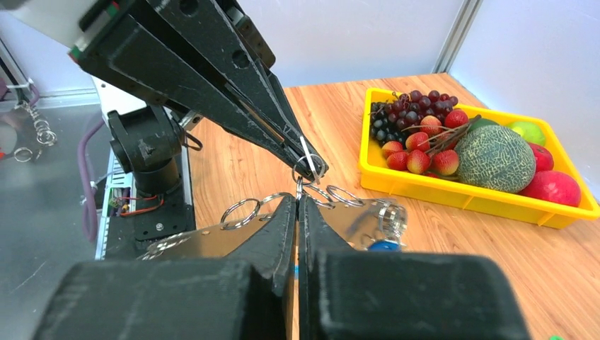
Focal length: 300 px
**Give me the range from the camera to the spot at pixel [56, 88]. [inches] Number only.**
24.6

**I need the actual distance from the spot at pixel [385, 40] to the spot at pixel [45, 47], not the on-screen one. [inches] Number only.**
29.1

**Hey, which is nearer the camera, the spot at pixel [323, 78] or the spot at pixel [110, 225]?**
spot at pixel [110, 225]

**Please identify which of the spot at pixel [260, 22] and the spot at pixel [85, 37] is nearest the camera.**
spot at pixel [85, 37]

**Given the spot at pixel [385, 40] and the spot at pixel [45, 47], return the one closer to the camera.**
spot at pixel [45, 47]

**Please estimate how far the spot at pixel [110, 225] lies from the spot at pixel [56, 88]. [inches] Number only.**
15.3

